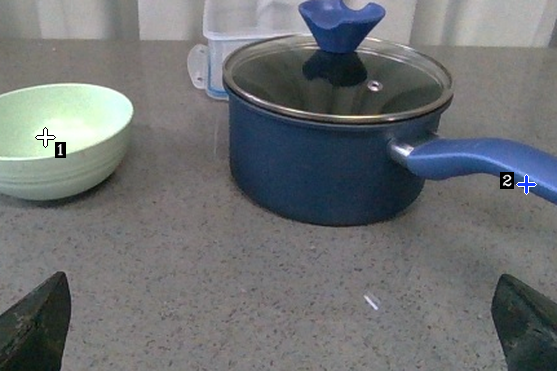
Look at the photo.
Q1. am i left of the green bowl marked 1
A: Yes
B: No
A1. B

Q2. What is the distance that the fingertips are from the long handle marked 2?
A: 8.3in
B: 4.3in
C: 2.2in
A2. A

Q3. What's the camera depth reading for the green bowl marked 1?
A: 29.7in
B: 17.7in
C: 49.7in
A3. B

